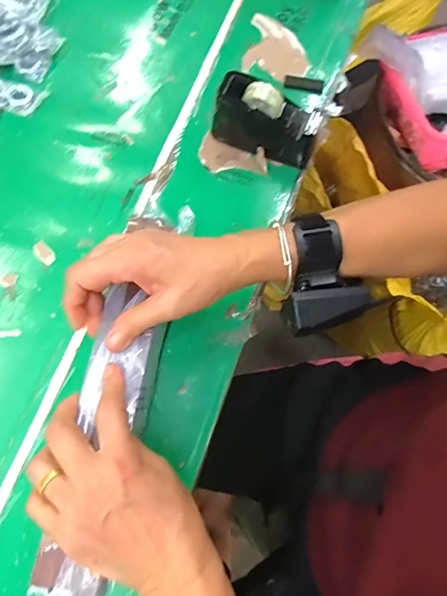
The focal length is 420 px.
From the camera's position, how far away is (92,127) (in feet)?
1.58

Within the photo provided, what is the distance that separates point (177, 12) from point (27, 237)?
13.37 inches

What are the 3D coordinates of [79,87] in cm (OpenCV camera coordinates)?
(-17.1, -25.1, 49.8)

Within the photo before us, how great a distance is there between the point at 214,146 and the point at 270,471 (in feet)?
1.29

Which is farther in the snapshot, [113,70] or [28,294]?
[113,70]

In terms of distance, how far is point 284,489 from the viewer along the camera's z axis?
0.51 meters

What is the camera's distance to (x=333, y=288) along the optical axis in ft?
1.11

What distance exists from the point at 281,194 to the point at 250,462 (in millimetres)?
330

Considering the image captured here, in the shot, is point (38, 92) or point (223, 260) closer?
point (223, 260)

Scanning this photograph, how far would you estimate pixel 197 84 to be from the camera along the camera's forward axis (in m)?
0.50

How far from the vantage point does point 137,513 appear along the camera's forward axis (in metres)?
0.27

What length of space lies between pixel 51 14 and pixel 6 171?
219mm

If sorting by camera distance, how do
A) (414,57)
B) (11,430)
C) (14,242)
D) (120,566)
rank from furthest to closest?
(414,57)
(14,242)
(11,430)
(120,566)

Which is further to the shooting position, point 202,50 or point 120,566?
point 202,50

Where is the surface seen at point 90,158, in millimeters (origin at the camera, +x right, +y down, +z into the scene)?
(-149, -157, 471)

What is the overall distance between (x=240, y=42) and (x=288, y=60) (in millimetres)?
63

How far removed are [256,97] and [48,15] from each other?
0.31 metres

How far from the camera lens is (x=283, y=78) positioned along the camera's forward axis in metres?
0.50

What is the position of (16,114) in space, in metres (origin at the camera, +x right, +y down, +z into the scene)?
(-0.235, -0.209, 0.477)

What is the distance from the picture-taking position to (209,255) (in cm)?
32.4

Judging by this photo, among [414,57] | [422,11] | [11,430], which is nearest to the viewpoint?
[11,430]

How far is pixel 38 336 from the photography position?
42.1cm

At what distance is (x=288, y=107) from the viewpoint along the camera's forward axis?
0.43 m
